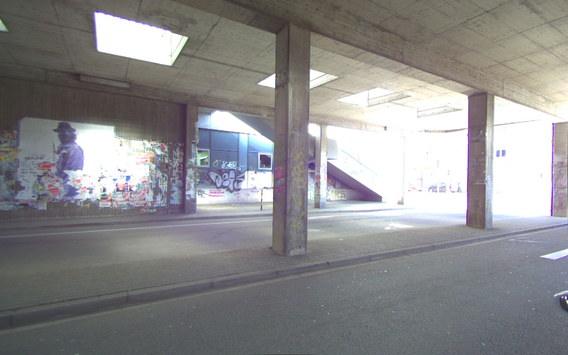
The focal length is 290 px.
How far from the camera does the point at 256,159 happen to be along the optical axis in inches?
705

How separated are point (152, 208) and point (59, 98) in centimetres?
481

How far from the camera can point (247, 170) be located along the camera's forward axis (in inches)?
695

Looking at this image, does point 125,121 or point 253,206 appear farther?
point 253,206

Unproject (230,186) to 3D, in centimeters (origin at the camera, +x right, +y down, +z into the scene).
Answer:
(-328, 41, 1716)

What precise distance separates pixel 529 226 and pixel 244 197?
43.3 ft

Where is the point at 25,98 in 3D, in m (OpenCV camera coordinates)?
(-8.66, -2.59, 9.68)

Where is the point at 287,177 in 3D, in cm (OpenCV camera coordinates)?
(2, -4, 524)

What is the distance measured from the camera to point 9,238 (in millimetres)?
6870

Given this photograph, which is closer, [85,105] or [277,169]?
[277,169]

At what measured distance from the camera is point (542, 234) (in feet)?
27.4

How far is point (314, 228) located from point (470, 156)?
5.41 m

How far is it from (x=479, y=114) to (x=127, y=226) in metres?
11.4

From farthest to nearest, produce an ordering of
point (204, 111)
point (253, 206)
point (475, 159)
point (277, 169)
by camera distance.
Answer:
point (204, 111) > point (253, 206) > point (475, 159) > point (277, 169)

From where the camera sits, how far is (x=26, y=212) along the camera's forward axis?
9.74 metres

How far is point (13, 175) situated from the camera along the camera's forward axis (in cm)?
955

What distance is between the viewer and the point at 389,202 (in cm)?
1952

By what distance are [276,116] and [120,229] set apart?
19.5 feet

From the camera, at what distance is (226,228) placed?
28.5 ft

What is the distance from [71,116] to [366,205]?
1462cm

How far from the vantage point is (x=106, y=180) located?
1091cm

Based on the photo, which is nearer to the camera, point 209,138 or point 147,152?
point 147,152

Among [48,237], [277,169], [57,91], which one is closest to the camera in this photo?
[277,169]
